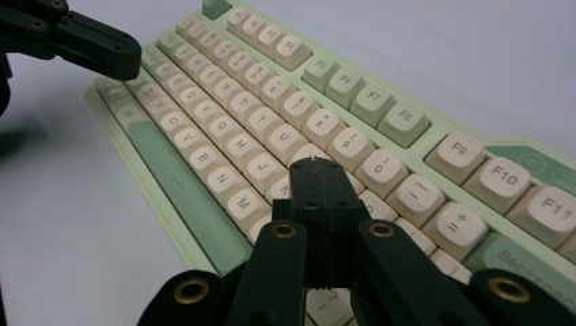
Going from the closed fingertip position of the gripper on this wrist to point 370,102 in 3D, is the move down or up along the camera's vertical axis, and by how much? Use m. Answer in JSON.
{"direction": "up", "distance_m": 0.037}

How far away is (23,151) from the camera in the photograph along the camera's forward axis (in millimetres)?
231

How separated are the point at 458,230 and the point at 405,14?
0.197 meters

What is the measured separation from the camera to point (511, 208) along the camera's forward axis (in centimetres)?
11.7

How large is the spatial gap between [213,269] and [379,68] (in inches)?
6.78

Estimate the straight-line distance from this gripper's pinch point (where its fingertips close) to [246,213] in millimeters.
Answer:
40

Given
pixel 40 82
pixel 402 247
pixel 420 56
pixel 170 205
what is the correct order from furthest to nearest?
pixel 40 82 → pixel 420 56 → pixel 170 205 → pixel 402 247

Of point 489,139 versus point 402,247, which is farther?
point 489,139

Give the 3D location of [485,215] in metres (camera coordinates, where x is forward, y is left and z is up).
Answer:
(0.118, -0.080, -0.021)

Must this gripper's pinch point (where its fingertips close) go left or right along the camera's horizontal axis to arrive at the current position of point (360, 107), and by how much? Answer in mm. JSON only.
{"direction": "right", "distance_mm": 29}

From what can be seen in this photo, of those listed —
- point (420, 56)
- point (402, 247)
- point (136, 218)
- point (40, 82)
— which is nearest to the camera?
point (402, 247)

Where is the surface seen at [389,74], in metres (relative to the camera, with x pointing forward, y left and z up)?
(0.208, -0.072, 0.063)

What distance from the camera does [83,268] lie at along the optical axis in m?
0.168

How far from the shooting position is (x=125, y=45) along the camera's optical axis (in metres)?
0.167

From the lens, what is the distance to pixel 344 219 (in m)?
0.073

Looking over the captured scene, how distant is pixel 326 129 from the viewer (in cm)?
14.8

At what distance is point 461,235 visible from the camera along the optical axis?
111 millimetres

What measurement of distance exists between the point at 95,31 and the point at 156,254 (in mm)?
129

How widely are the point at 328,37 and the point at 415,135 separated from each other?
138mm

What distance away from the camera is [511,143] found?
0.429 ft

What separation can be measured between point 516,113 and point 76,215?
279mm

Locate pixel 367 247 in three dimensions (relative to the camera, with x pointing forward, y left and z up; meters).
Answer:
(0.062, -0.017, -0.018)

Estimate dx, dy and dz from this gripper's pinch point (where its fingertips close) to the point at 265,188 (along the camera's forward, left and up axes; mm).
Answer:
(31, 19, -6)

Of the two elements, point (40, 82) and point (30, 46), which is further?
point (40, 82)

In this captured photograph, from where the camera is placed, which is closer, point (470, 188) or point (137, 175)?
point (470, 188)

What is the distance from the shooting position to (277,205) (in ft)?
0.279

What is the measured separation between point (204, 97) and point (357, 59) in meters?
0.117
